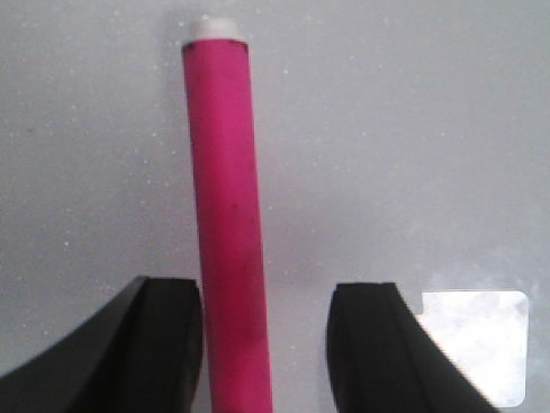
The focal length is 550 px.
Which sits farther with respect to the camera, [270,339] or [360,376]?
[270,339]

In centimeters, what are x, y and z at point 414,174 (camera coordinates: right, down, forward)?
(3.7, -0.8, 14.5)

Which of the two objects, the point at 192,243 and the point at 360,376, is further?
the point at 192,243

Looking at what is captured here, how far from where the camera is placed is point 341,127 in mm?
143

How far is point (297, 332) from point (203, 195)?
1.80 inches

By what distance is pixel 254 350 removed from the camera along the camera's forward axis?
134 millimetres

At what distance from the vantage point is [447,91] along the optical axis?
0.144 metres

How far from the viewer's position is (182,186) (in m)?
0.141

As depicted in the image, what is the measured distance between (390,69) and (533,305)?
0.243 feet

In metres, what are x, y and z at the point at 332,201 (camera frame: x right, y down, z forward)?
(0.015, -0.001, 0.144)

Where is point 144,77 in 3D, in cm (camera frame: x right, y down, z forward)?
(-3.3, -3.2, 13.8)

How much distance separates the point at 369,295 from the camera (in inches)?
4.30

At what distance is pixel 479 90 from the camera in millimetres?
145

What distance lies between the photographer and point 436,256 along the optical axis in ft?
0.484

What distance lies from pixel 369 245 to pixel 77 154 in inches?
3.09

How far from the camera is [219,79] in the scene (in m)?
0.124

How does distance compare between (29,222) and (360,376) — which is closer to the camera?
(360,376)

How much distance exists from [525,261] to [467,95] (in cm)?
4.7

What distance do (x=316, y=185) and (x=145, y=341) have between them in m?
0.067

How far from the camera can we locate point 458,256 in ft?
0.485

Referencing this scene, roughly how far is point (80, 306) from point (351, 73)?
92 millimetres
